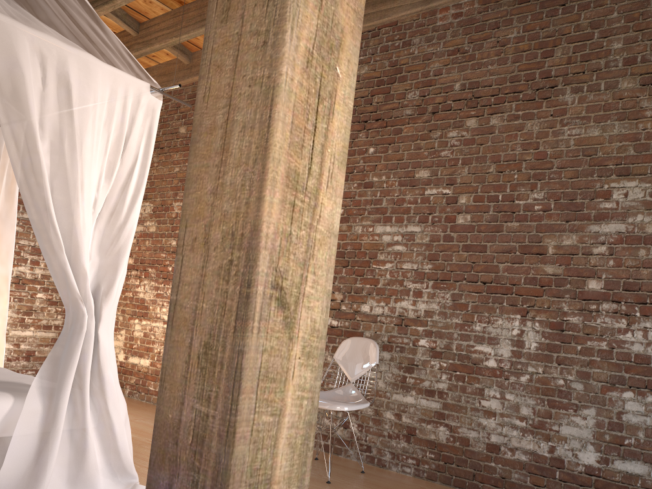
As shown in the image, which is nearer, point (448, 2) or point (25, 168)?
point (25, 168)

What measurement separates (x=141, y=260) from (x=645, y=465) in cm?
480

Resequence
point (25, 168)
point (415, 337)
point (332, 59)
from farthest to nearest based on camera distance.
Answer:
point (415, 337) > point (25, 168) > point (332, 59)

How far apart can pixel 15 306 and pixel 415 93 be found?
4505 millimetres

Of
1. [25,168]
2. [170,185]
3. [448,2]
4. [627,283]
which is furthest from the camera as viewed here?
[170,185]

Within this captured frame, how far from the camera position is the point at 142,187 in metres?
2.94

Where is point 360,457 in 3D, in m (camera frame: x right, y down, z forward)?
(0.24, 1.43, 3.71)

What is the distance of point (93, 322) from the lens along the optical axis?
278 centimetres

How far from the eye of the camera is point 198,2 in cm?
492

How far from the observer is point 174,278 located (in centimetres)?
141

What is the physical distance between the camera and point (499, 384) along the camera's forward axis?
3481 millimetres

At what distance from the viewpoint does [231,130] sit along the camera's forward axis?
1.38 m

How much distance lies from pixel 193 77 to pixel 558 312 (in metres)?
4.15

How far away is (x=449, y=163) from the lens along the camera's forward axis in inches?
157

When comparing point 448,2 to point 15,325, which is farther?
point 15,325

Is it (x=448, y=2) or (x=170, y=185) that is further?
(x=170, y=185)

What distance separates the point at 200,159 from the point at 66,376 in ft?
5.75

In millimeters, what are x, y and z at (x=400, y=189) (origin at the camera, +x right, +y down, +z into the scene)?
(540, -397, 4181)

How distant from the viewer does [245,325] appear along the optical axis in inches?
49.1

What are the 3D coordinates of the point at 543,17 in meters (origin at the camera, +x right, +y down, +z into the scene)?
(1.40, -1.46, 3.76)

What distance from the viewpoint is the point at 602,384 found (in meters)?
3.13

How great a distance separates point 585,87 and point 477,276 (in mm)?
1322

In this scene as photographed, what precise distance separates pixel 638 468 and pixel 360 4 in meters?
2.82
